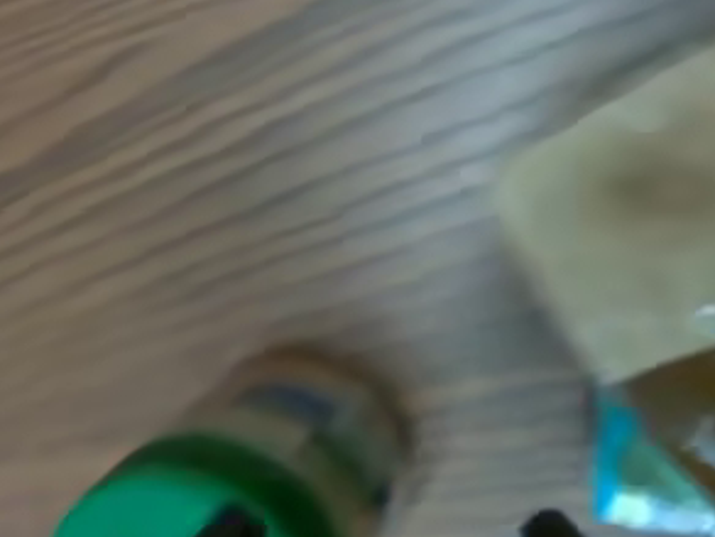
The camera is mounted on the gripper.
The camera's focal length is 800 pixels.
**Does point (x=632, y=489) or point (x=483, y=332) sit farther from the camera?**
point (x=483, y=332)

**Let me know the depth of point (x=165, y=290). Give it in inches. Number only.**
9.9

**What's the 3D distance point (x=165, y=290) to point (x=295, y=270) (inches)? Number only.**
1.7

